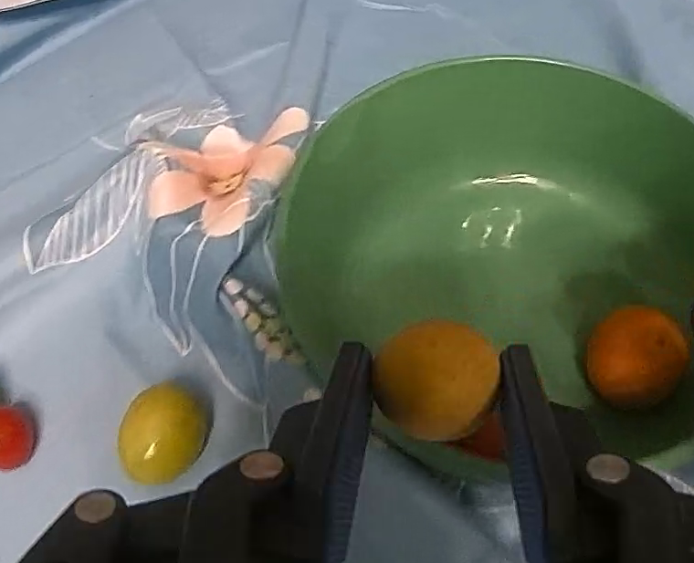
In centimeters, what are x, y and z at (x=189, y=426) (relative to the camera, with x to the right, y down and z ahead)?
(-6.7, 6.1, 22.2)

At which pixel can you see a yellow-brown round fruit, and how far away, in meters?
(436, 377), 0.106 meters

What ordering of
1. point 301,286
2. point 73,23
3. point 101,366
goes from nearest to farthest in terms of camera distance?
point 301,286 → point 101,366 → point 73,23

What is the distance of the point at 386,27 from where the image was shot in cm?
40.4

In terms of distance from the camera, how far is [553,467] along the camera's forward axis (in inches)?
3.08

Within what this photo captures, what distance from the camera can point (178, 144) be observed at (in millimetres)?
315

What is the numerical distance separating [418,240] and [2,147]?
1.062 ft

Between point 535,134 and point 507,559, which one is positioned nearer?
point 507,559

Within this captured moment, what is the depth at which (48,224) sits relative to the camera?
0.275 meters

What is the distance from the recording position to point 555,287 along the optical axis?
0.264 metres

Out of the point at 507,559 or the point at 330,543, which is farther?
the point at 507,559

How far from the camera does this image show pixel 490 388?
10.8 cm

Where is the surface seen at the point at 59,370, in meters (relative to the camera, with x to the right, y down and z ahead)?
(-0.152, 0.049, 0.264)

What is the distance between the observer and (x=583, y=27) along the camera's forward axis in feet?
1.325

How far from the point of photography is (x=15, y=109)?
38.8cm

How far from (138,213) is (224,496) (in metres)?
0.240

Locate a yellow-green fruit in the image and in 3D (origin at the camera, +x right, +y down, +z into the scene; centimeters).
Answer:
(162, 432), at (-7.7, 6.2, 21.6)

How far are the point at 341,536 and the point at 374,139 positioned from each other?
0.669 feet

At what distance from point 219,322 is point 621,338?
0.574 feet

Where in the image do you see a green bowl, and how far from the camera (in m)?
(513, 135), 0.277 m

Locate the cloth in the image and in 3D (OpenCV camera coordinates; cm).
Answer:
(75, 99), at (-21.7, -13.3, 38.3)
